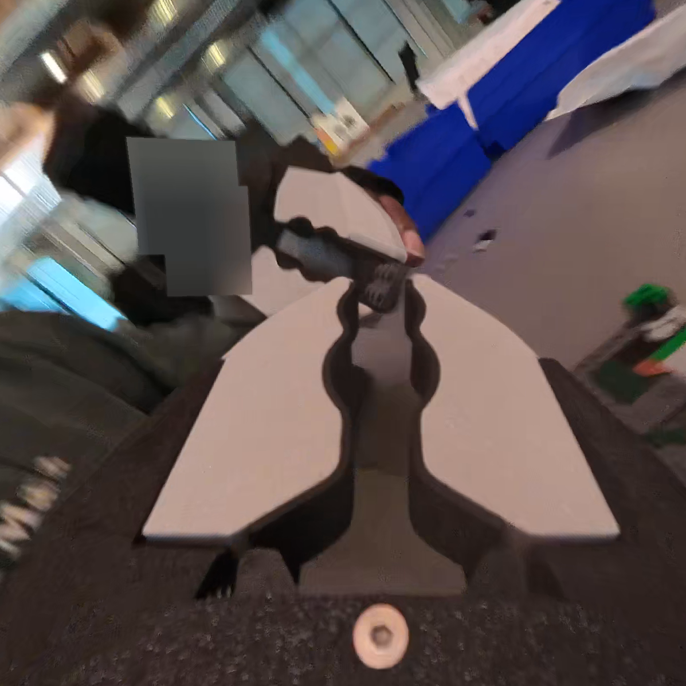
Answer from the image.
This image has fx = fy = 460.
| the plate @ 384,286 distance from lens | 15 cm. |
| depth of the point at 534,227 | 40 cm. |
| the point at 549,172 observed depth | 46 cm. |
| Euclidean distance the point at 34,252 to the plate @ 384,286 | 615 cm. |
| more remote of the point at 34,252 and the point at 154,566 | The point at 34,252. |
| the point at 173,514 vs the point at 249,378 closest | The point at 173,514. |
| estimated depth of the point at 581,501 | 7 cm. |
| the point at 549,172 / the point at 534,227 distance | 11 cm. |
